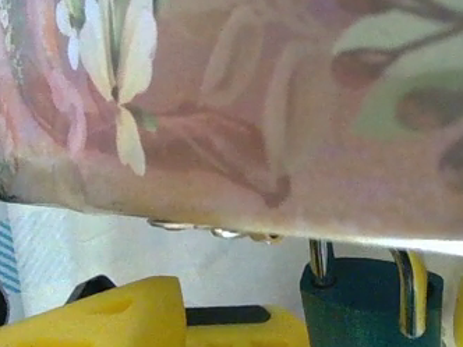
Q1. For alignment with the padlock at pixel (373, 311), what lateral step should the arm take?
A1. right: 9 mm

